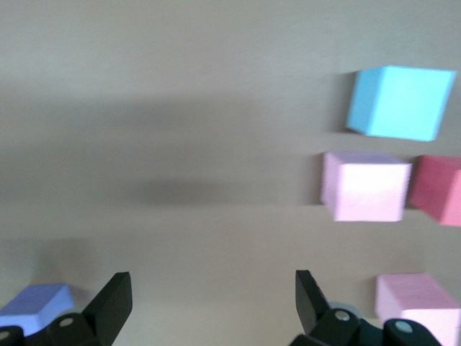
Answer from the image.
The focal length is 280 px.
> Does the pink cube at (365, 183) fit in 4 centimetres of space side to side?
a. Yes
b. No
b
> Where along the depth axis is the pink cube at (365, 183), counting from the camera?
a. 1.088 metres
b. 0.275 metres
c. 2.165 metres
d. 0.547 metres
b
